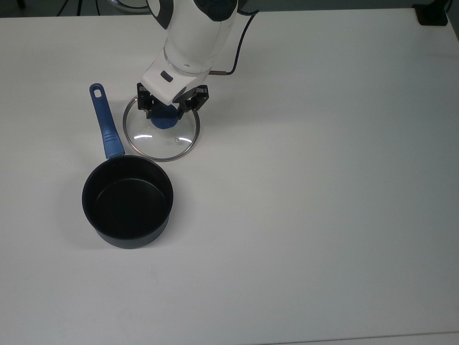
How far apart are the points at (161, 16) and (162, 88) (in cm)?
10.9
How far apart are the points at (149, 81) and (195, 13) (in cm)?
14.5
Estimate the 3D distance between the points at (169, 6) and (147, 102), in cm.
24.9
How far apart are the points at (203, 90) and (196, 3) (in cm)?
26.2
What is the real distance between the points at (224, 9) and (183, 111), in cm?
31.4
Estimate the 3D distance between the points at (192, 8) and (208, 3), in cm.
2.1
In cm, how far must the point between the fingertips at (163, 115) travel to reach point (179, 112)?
3.5
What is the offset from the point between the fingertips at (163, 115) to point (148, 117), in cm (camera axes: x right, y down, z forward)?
-3.1, 0.7, -1.9
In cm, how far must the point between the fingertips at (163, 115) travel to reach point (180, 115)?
3.7
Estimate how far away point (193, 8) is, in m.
0.578
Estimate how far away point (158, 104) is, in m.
0.827
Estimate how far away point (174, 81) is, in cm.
68.9
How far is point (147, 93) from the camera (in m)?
0.809
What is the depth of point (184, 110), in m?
0.869
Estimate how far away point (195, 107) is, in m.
0.862
